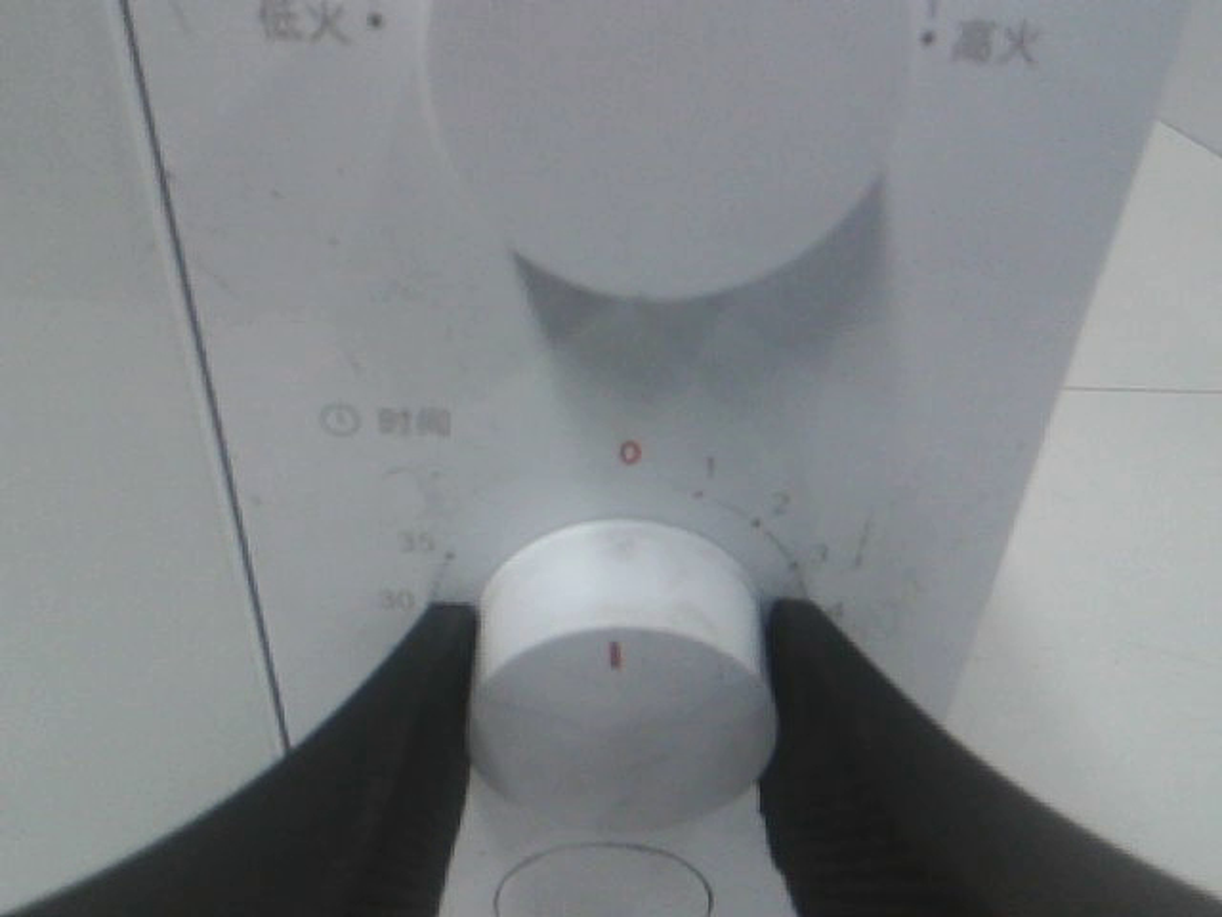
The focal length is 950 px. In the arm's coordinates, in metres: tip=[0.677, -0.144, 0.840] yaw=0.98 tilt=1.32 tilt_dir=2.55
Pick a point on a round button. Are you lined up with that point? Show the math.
Round button: at (602, 889)
Where the gripper would land if lowered straight down: (612, 668)
Offset right in the picture ≈ -0.001 m
Offset up in the picture ≈ 0.003 m
Picture right, in the arm's axes = (cos(yaw), sin(yaw)) = (cos(0.98), sin(0.98)) = (0.557, 0.830)
Picture up, in the arm's axes = (-sin(yaw), cos(yaw)) = (-0.830, 0.557)
Move = offset right · picture right + offset up · picture up = -0.001 · (0.557, 0.830) + 0.003 · (-0.830, 0.557) = (-0.003, 0.001) m
Target = tip + move = (0.677, -0.144) + (-0.003, 0.001) = (0.674, -0.143) m
Length of the move = √((-0.003)² + 0.001²) = 0.003 m
Lined up (within 0.02 m)? 0.003 < 0.02, so yes
